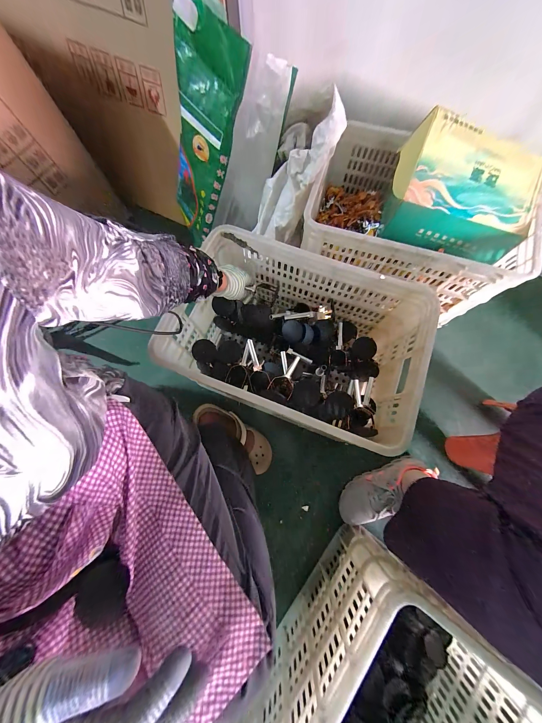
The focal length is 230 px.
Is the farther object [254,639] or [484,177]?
[484,177]

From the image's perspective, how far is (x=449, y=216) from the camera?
571mm

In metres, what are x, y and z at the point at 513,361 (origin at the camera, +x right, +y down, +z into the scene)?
(0.780, 0.000, 0.743)

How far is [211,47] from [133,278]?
0.544 m

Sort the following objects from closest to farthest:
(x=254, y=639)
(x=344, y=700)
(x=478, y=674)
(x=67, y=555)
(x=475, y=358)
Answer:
(x=67, y=555) < (x=254, y=639) < (x=344, y=700) < (x=478, y=674) < (x=475, y=358)

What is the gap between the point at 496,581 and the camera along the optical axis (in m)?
0.365

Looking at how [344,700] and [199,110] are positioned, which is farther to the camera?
[199,110]

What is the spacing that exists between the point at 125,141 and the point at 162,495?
1195mm

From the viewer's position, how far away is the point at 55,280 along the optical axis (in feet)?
0.573

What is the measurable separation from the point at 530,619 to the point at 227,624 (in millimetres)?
419

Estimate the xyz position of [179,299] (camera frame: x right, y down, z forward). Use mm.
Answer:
(-152, -102, 381)

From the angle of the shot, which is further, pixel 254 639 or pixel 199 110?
pixel 199 110

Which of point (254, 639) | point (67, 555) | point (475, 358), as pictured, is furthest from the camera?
point (475, 358)

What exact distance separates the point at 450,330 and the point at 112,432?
99.6 cm

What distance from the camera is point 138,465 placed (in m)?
0.320

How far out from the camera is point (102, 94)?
2.471 feet

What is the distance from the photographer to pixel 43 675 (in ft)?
0.542

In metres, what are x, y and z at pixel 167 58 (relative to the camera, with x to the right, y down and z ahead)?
(-0.287, -0.838, 0.640)

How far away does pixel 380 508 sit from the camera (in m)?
0.593

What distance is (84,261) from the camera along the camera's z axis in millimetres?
195

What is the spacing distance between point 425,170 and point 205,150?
52.3 cm

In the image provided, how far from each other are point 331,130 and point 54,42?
3.143 ft

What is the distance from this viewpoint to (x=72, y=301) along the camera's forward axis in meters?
0.194
